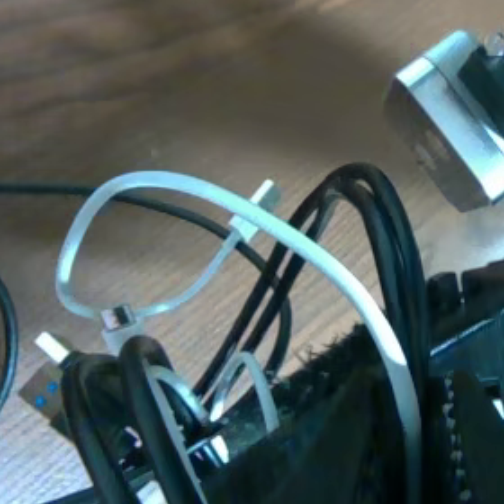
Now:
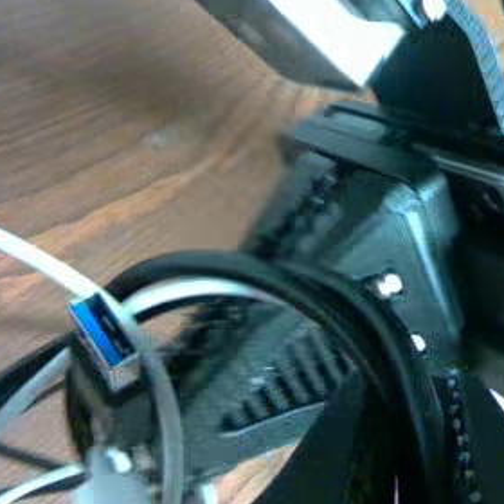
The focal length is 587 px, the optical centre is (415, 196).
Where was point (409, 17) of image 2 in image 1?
moved
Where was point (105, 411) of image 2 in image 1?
moved
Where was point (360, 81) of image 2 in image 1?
moved
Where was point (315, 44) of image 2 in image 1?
moved
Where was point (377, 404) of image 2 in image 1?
on the gripper
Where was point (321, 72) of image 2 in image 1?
moved
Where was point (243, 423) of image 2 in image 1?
moved
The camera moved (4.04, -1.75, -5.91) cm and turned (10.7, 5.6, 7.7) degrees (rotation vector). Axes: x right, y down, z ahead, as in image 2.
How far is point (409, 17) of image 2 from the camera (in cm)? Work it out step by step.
In image 1: it moved, so can't triangulate
Depth by eye ≈ 13.2 cm
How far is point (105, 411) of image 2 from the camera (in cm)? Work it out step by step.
In image 1: it moved, so can't triangulate
Depth by eye ≈ 13.2 cm
